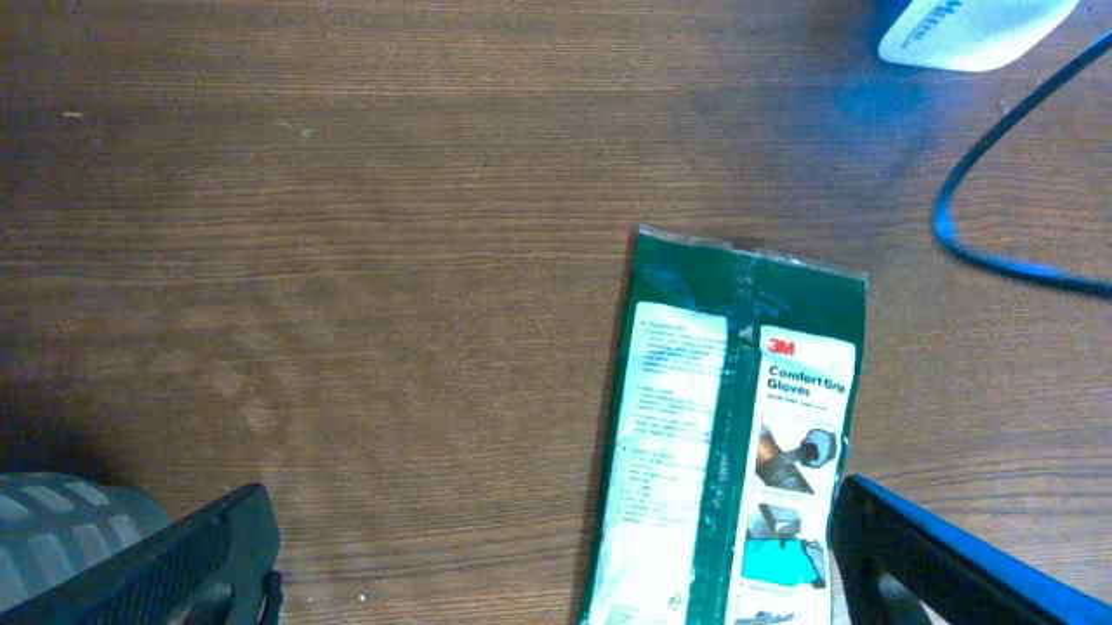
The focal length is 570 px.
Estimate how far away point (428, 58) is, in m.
0.336
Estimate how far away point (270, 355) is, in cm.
30.5
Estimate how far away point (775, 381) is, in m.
0.310
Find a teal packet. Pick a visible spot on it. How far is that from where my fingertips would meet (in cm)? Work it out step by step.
Where the fingertips would meet: at (552, 513), depth ≈ 9.5 cm
Teal packet: at (742, 328), depth ≈ 31.6 cm
Forward = object depth - fingertip depth = 31.6 - 9.5 = 22.1 cm
Right of the fingertips ≈ 10.5 cm
Down from the fingertips ≈ -2.5 cm
Distance = sqrt(forward^2 + right^2 + down^2) = sqrt(22.1^2 + 10.5^2 + (-2.5)^2) = 24.6 cm
